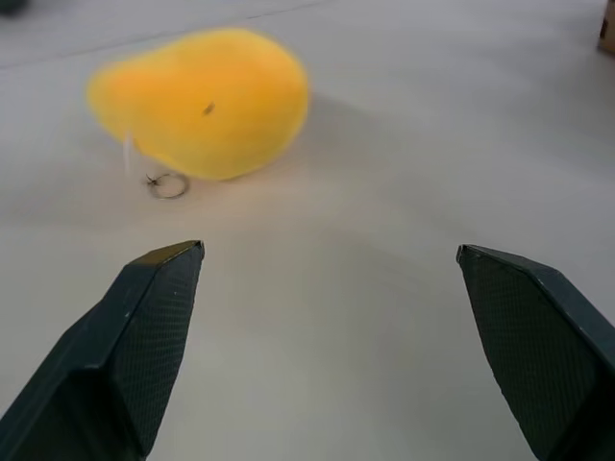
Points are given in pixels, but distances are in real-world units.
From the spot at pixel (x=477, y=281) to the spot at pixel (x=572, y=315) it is 3.2 centimetres.
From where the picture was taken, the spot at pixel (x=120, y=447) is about 6.3 centimetres away.
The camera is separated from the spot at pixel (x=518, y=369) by 7.5 centimetres.
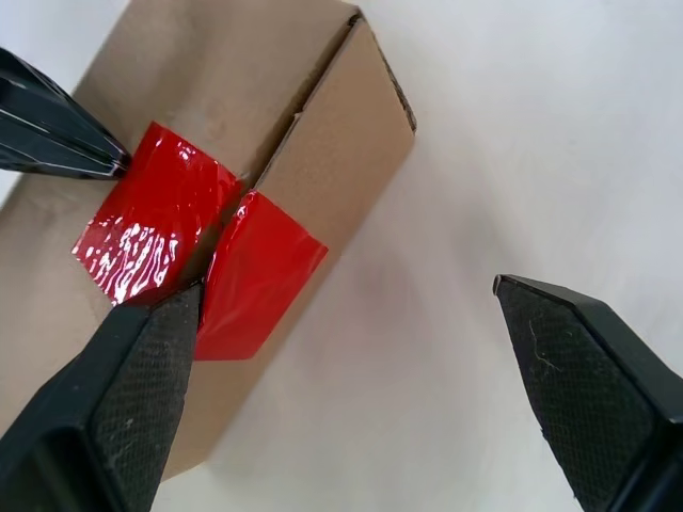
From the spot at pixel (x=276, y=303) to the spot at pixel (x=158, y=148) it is 5.4 centimetres.
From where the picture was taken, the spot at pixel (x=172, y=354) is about 7.9 centimetres away.
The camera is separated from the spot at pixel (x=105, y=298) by 11.2 centimetres.
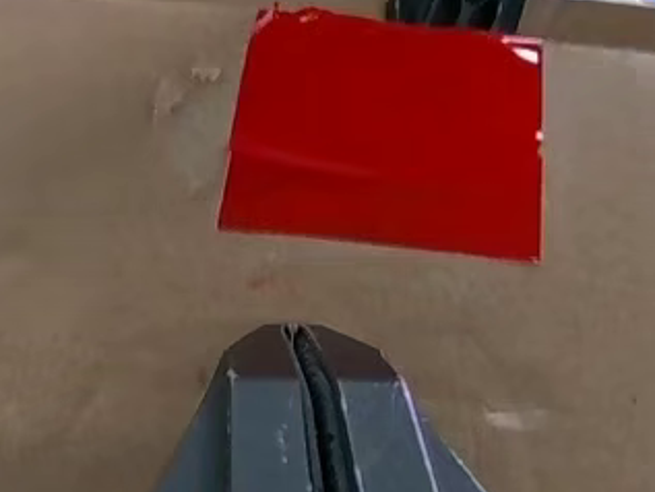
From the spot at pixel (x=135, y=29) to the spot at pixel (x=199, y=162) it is 2.8 centimetres.
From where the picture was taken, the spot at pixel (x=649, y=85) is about 13.2 centimetres away.
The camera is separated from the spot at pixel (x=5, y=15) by 13.2 centimetres.
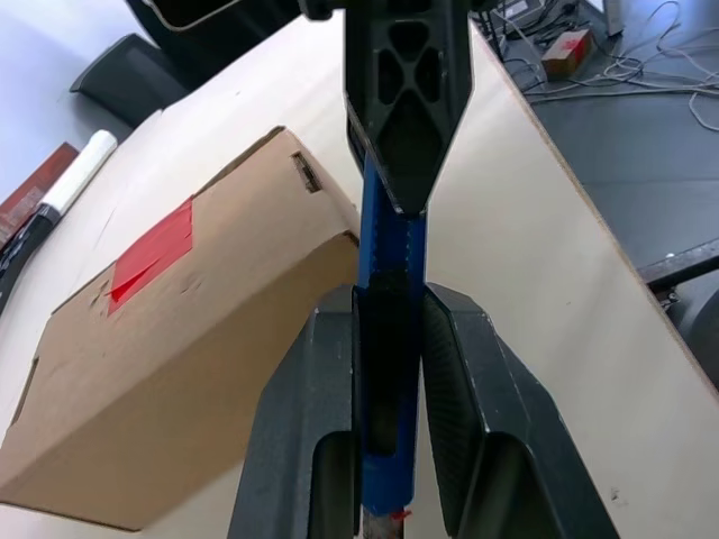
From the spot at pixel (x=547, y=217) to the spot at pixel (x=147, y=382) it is 16.9 centimetres.
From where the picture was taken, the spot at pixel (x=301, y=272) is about 13.3 centimetres away.
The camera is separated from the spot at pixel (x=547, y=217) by 19.1 centimetres.
